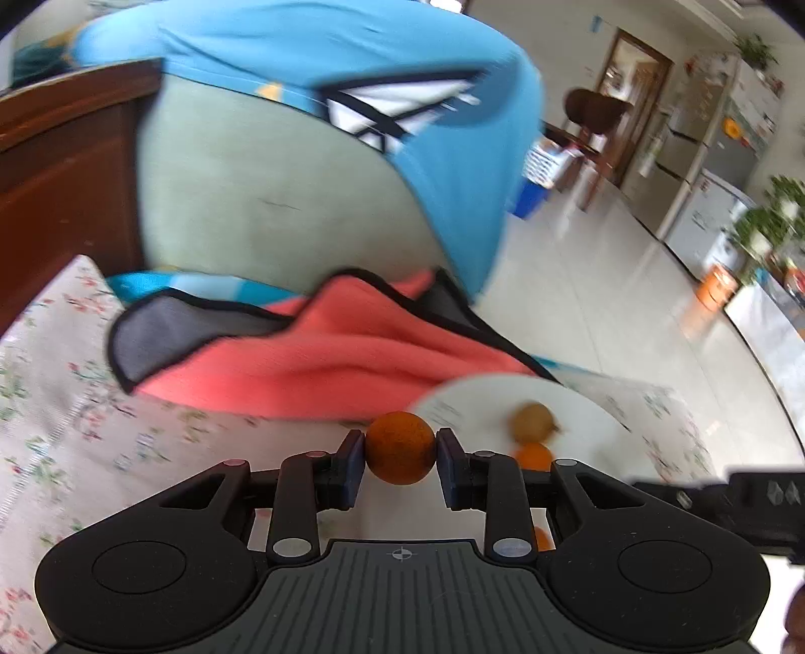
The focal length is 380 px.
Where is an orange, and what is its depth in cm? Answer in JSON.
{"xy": [401, 443], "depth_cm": 13.4}
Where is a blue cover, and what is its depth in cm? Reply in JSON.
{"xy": [367, 67], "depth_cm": 18.6}
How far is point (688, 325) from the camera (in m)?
1.39
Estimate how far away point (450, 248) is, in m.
0.26
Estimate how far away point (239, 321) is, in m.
0.22
